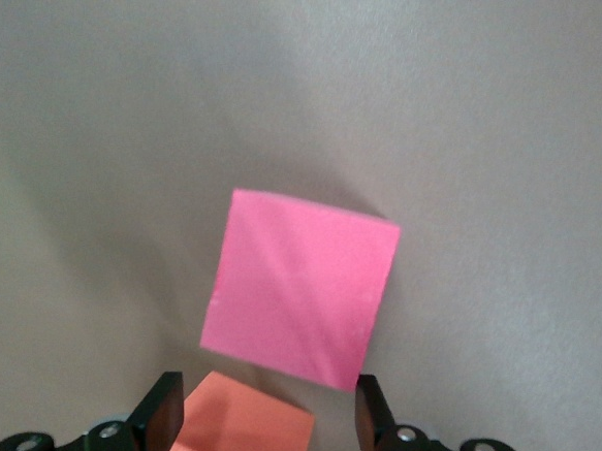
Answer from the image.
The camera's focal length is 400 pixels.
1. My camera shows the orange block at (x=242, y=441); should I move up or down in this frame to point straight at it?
Down from the camera's view.
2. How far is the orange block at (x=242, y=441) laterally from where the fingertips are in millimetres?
It's 12 millimetres to the left.
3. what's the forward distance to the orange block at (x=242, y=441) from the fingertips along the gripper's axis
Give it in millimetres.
Close to 5 millimetres.
